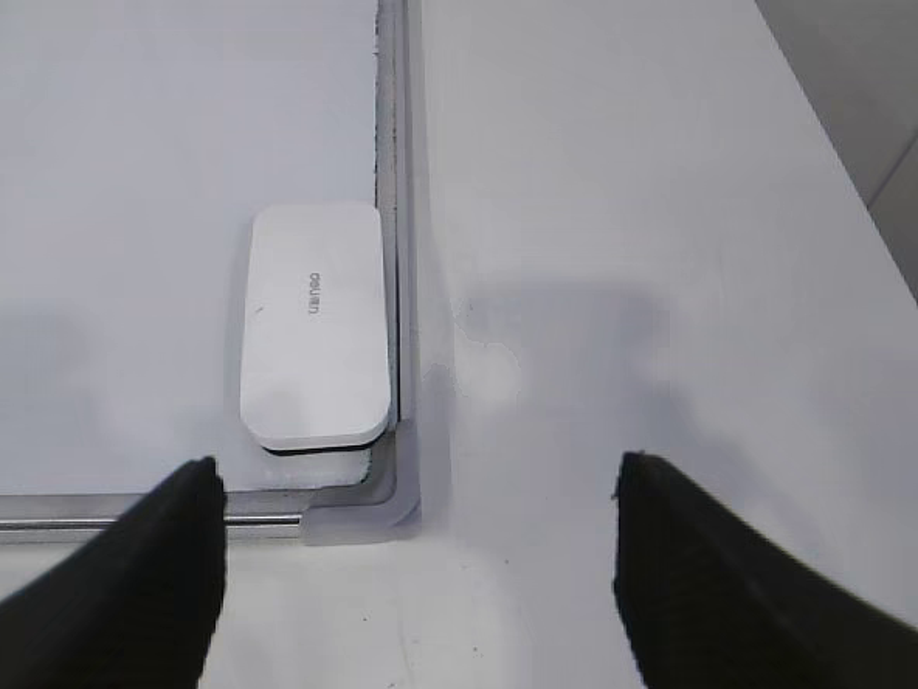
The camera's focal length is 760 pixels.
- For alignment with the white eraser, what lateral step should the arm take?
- 3.9 cm left
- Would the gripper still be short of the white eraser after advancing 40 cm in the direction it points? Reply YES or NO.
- NO
